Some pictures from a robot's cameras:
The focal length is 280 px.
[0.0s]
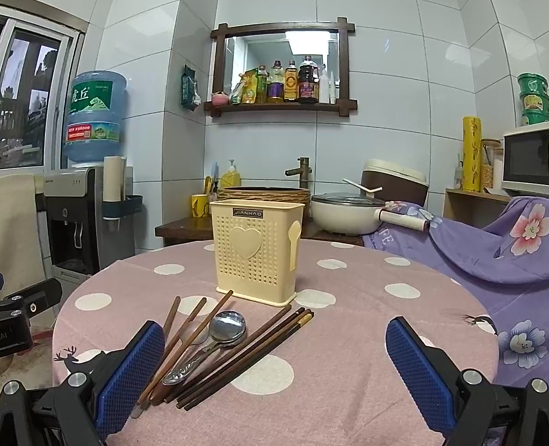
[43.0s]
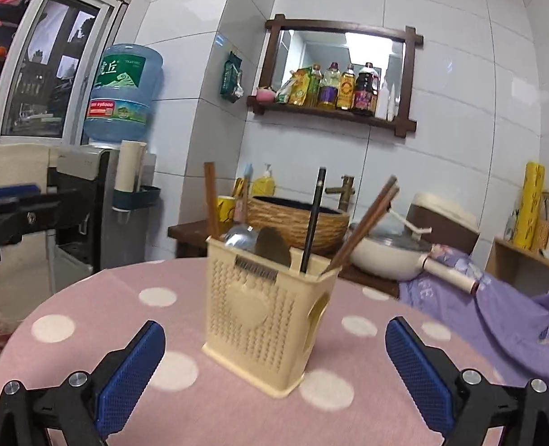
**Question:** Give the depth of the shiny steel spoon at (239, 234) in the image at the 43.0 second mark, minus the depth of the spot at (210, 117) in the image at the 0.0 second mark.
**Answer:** -106.9 cm

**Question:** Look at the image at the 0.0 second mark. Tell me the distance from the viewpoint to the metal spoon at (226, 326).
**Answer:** 32.2 cm

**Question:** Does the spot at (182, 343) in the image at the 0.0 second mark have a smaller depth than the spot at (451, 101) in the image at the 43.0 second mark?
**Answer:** Yes

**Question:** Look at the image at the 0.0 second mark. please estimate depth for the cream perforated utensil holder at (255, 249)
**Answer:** 42.2 cm

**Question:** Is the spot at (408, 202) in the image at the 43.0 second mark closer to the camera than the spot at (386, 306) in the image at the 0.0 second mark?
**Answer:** No

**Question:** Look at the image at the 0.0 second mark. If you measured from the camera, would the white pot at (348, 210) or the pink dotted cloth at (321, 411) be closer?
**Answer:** The pink dotted cloth

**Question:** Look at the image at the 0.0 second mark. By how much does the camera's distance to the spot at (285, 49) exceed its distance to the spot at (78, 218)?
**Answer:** 43.0 cm

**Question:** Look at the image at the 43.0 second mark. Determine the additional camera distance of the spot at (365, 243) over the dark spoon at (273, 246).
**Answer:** 48.8 cm

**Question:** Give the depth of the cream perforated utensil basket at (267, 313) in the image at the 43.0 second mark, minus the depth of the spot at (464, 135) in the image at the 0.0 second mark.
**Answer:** -78.2 cm

